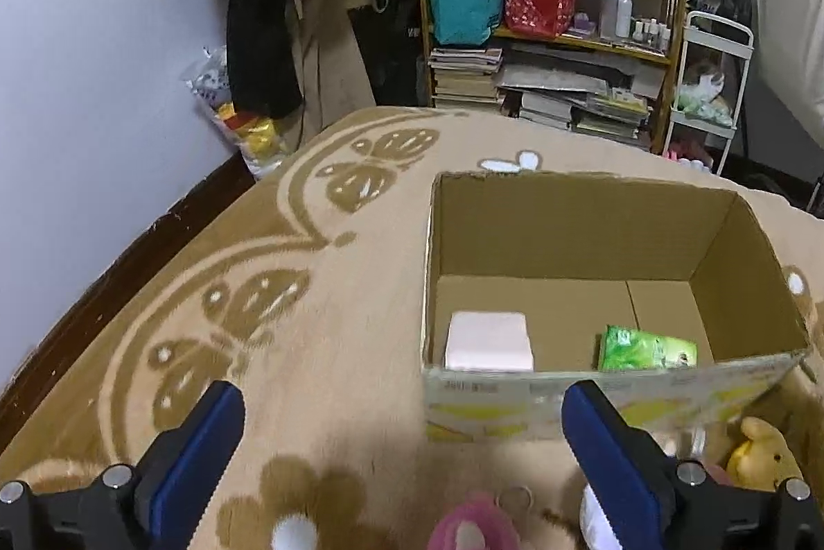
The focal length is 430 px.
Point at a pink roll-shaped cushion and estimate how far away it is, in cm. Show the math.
Location: (490, 342)
Opposite edges: (447, 341), (530, 342)
Size in the image = √((530 - 447)² + (342 - 341)²) = 83 px
Physical size ≈ 4.9 cm
Distance = focal length · physical size / size in the image = 430 · 4.9 / 83 = 25.4 cm
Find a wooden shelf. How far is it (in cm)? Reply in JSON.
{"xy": [594, 45], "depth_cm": 91.0}
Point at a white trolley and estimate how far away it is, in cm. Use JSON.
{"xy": [712, 86], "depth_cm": 84.3}
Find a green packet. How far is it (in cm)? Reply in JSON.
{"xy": [649, 349], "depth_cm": 26.2}
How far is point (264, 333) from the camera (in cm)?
33.6
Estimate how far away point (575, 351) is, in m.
0.304
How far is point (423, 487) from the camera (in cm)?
24.9
